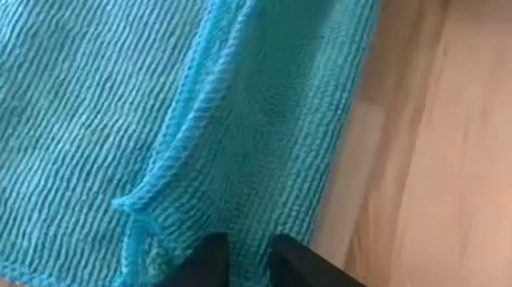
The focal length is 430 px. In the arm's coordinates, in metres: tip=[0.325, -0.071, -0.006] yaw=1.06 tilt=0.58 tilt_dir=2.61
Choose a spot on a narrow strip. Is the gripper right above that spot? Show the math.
Narrow strip: pixel (281, 112)
Going straight down, the gripper lands at: (257, 256)
Error right in the picture ≈ 0.006 m
Error up in the picture ≈ 0.036 m
Picture right, in the arm's axes = (cos(yaw), sin(yaw)) = (cos(1.06), sin(1.06)) = (0.489, 0.872)
Picture up, in the arm's axes = (-sin(yaw), cos(yaw)) = (-0.872, 0.489)
Move = error right * picture right + error up * picture up = 0.006 * (0.489, 0.872) + 0.036 * (-0.872, 0.489) = (-0.028, 0.023) m
Target = tip + move = (0.325, -0.071) + (-0.028, 0.023) = (0.297, -0.048) m
Distance to move = sqrt((-0.028)^2 + 0.023^2) = 0.036 m
Lined up (within 0.02 m)? 0.036 >= 0.02, so no
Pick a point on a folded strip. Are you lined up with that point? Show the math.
Folded strip: pixel (241, 286)
Going straight down, the gripper lands at: (257, 256)
Error right in the picture ≈ -0.005 m
Error up in the picture ≈ -0.008 m
Picture right, in the arm's axes = (cos(yaw), sin(yaw)) = (cos(1.06), sin(1.06)) = (0.489, 0.872)
Picture up, in the arm's axes = (-sin(yaw), cos(yaw)) = (-0.872, 0.489)
Move = error right * picture right + error up * picture up = -0.005 * (0.489, 0.872) + (-0.008) * (-0.872, 0.489) = (0.005, -0.008) m
Target = tip + move = (0.325, -0.071) + (0.005, -0.008) = (0.330, -0.079) m
Distance to move = sqrt(0.005^2 + (-0.008)^2) = 0.009 m
Lined up (within 0.02 m)? 0.009 < 0.02, so yes
